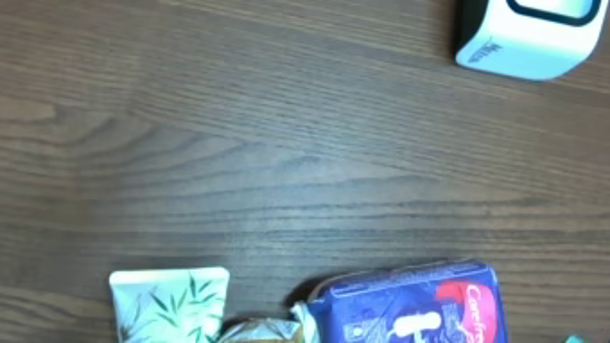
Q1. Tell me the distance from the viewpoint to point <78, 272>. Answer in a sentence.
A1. The camera is 38.4cm from point <78, 272>.

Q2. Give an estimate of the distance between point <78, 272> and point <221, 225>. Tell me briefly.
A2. Estimated: 10.0cm.

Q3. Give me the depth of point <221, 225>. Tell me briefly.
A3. Somewhere near 40.8cm.

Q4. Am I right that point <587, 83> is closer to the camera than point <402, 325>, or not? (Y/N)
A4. N

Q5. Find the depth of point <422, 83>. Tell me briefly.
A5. 45.4cm from the camera.

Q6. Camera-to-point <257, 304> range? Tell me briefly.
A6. 40.8cm from the camera.

